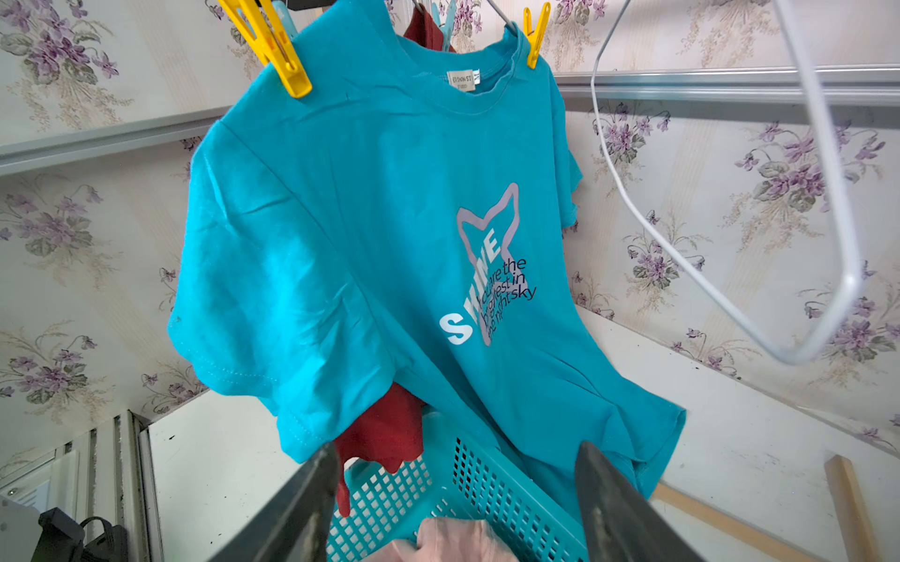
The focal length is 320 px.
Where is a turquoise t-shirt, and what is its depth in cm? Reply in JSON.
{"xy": [373, 266], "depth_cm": 23.2}
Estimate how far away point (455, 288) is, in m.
0.286
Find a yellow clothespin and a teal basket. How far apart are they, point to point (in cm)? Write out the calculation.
Yellow clothespin: at (273, 48), depth ≈ 15.5 cm
Teal basket: at (464, 483), depth ≈ 37.6 cm
Difference in the image plane ≈ 34.8 cm
Depth difference = 37.6 − 15.5 = 22.1 cm
Distance = √(difference in the image plane² + depth difference²) = √(34.8² + 22.1²) = 41.2 cm
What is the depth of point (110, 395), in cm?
52.5
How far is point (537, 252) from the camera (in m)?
0.416
